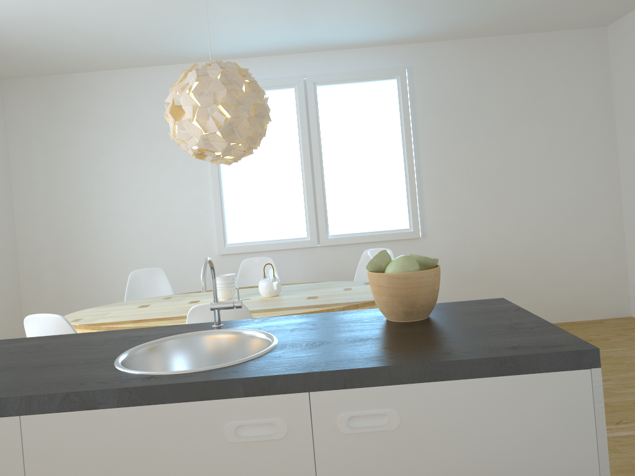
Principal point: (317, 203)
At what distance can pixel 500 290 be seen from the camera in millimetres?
5101

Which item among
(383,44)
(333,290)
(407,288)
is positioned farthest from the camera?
(383,44)

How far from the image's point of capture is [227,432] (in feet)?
3.70

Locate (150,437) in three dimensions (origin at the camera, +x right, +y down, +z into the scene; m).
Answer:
(-0.34, 0.48, 1.13)

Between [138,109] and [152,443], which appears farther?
[138,109]

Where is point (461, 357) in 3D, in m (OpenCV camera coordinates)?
(0.30, 0.32, 1.14)

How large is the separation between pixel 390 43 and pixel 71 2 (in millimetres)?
2733

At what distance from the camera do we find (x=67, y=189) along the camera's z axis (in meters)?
5.14

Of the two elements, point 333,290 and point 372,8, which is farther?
point 372,8

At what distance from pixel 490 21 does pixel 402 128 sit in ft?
3.84

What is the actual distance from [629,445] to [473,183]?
9.21 ft

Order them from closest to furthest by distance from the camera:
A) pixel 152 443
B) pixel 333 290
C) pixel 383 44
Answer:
1. pixel 152 443
2. pixel 333 290
3. pixel 383 44

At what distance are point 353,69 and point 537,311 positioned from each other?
2.83 metres

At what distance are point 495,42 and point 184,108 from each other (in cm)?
326

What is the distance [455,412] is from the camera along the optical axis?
113 cm

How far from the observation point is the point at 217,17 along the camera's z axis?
3977 millimetres

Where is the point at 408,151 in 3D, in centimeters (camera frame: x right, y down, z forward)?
(84, -48, 506)

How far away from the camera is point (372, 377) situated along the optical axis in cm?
113

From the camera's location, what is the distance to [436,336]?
1.32 metres

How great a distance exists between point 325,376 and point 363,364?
0.08 metres

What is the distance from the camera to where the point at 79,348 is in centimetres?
153

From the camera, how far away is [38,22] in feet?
12.4

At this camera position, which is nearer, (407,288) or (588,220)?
(407,288)
